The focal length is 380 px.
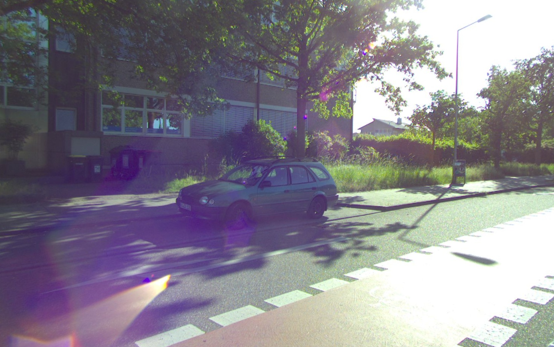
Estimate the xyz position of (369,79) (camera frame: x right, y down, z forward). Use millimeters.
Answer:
(4569, -4486, 18624)

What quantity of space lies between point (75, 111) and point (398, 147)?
72.3 ft

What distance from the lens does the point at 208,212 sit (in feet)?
24.6

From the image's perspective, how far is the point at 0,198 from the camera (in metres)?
8.59

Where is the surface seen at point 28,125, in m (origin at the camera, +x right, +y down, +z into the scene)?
(-9.71, -1.80, 14.17)

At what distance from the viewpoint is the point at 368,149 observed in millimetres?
31285

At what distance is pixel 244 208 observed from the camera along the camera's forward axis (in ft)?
25.9

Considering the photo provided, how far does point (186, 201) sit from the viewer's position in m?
7.87

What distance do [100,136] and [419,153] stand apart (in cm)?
2165

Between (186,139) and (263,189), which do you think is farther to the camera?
(186,139)

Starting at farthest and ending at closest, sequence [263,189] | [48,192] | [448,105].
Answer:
1. [448,105]
2. [48,192]
3. [263,189]

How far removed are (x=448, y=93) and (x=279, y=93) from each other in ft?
36.6

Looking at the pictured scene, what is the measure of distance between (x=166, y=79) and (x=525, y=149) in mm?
61855

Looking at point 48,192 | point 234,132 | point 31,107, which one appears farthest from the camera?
point 234,132

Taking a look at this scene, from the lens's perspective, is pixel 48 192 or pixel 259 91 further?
pixel 259 91

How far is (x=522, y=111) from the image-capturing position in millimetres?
32320

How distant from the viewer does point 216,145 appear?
20.4 meters

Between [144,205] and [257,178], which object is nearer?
[257,178]

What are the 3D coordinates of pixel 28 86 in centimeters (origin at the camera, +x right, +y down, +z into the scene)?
(-1114, -372, 1620)

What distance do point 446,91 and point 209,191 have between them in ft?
70.6

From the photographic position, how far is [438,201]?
13375mm

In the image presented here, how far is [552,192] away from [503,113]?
17.0 m

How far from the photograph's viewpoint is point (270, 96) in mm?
25892
